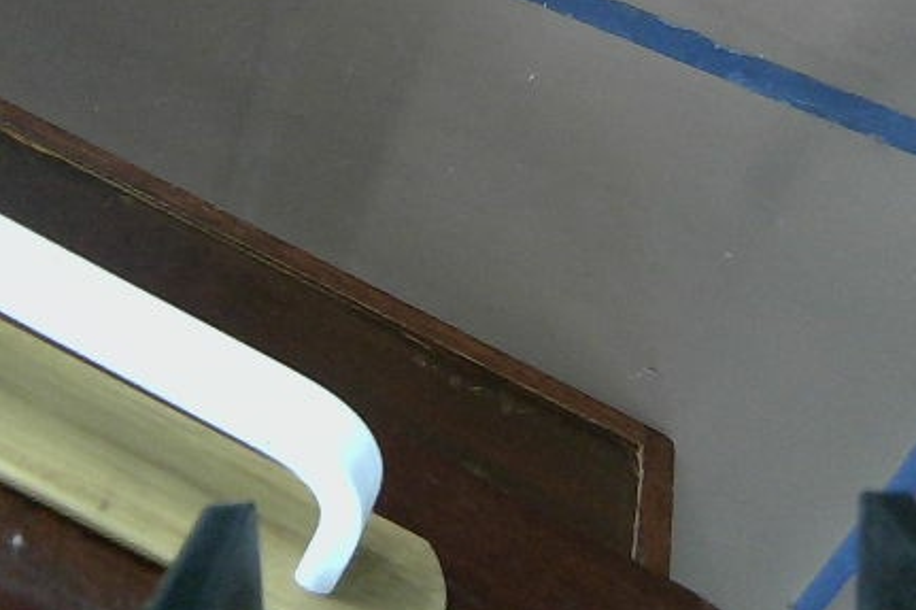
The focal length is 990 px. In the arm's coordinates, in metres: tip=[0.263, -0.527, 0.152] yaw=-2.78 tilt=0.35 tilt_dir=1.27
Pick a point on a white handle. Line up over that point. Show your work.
White handle: at (75, 302)
Spot straight below the gripper: (625, 164)
Error right in the picture ~ -0.080 m
Error up in the picture ~ 0.032 m, after correcting for the viewing angle (in raw pixels, the point is below the landing spot)
Picture right, in the arm's axes = (cos(yaw), sin(yaw)) = (cos(-2.78), sin(-2.78)) = (-0.935, -0.354)
Picture up, in the arm's axes = (-sin(yaw), cos(yaw)) = (0.354, -0.935)
Move = error right * picture right + error up * picture up = -0.080 * (-0.935, -0.354) + 0.032 * (0.354, -0.935) = (0.086, -0.002) m
Goal = tip + move = (0.263, -0.527) + (0.086, -0.002) = (0.349, -0.529) m
Distance to move = sqrt(0.086**2 + (-0.002)**2) = 0.086 m
Lined up to begin with (within 0.02 m)? 0.086 >= 0.02, so no
